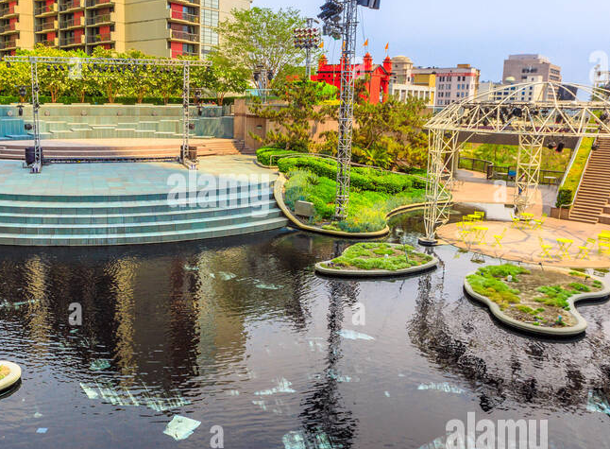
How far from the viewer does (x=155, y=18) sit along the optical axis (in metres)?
63.1

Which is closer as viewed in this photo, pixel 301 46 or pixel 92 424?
pixel 92 424

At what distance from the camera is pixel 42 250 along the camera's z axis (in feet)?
61.2

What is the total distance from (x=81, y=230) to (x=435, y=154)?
14063mm

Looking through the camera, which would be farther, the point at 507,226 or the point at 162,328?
the point at 507,226

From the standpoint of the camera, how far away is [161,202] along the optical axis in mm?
22544

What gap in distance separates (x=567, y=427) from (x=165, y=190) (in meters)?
17.6

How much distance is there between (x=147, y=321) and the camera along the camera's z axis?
44.0 feet

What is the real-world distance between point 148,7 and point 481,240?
175 feet

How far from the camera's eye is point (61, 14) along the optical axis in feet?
230

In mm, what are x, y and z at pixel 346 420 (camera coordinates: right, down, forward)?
(653, 3419, 9943)

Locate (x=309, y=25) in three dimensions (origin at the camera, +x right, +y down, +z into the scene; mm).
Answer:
(29, -15985, 46097)

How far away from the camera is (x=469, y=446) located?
9.50 metres

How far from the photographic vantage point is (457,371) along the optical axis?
12273 millimetres

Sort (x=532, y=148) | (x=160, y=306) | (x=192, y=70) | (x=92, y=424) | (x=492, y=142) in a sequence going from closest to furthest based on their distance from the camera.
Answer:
(x=92, y=424) → (x=160, y=306) → (x=532, y=148) → (x=492, y=142) → (x=192, y=70)

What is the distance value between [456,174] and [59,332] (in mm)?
38245

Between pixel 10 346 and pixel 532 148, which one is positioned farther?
pixel 532 148

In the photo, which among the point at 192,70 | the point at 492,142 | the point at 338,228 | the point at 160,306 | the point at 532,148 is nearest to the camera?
the point at 160,306

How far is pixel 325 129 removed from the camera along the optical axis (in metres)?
40.6

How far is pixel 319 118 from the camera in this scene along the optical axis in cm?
3935

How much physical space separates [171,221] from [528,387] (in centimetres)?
1414

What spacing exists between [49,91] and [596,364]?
1711 inches

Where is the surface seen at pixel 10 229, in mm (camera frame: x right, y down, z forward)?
(-10978, 162, 19405)
